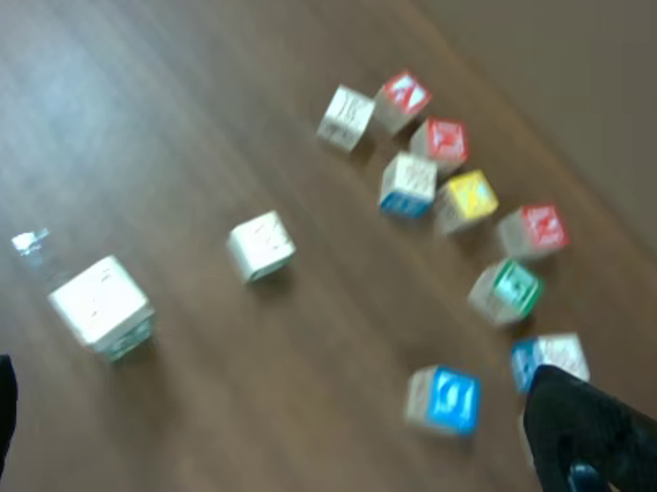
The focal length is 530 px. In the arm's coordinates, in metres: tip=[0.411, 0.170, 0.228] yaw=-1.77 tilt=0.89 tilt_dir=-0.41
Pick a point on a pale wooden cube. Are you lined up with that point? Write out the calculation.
Pale wooden cube: pixel (261, 245)
Spot straight below the gripper: (171, 427)
Gap right in the picture ≈ 0.044 m
Gap up in the picture ≈ 0.104 m
Picture right, in the arm's axes = (cos(yaw), sin(yaw)) = (cos(-1.77), sin(-1.77)) = (-0.198, -0.980)
Picture up, in the arm's axes = (-sin(yaw), cos(yaw)) = (0.980, -0.198)
Move = gap right · picture right + gap up · picture up = 0.044 · (-0.198, -0.980) + 0.104 · (0.980, -0.198) = (0.093, -0.064) m
Goal = tip + move = (0.411, 0.170) + (0.093, -0.064) = (0.504, 0.106) m
Distance to move = √(0.093² + (-0.064)²) = 0.113 m
Lined up (within 0.02 m)? 0.113 ≥ 0.02, so no
